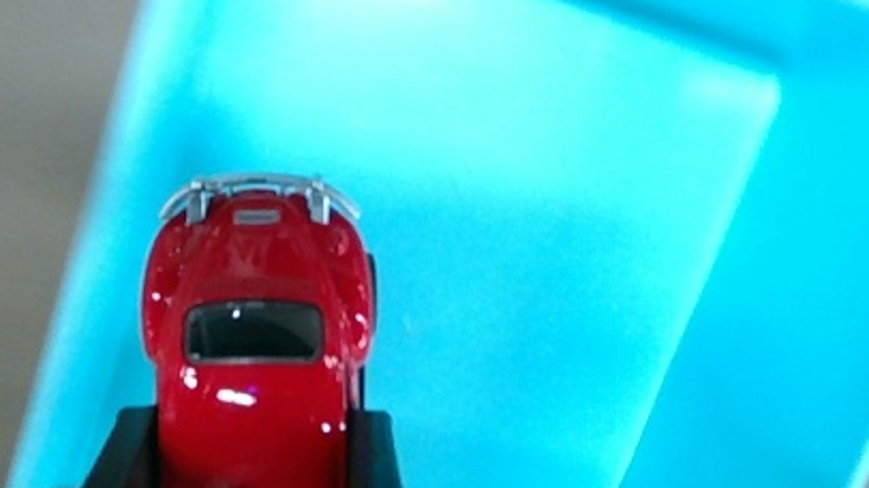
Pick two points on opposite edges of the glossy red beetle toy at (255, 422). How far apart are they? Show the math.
Actual span: about 3.1 cm
Opposite edges: (159, 422), (345, 422)
Span in pixels = 345 - 159 = 186 px
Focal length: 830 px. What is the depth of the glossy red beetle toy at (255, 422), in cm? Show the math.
Distance = focal length * actual span / span in pixels = 830 * 3.1 / 186 = 13.8 cm
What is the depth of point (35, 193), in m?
0.319
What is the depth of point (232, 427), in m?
0.136
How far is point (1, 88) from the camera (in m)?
0.312
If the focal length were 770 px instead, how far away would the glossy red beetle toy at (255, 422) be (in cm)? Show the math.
Distance = focal length * actual span / span in pixels = 770 * 3.1 / 186 = 12.8 cm
